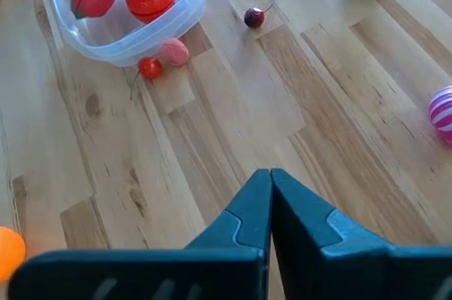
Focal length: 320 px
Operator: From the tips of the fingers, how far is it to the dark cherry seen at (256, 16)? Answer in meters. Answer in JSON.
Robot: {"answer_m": 0.30}
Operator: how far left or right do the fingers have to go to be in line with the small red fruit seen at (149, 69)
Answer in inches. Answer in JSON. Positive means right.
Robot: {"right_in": -4}
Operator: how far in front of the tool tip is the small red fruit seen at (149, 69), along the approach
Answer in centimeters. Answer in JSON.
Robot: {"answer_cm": 27}
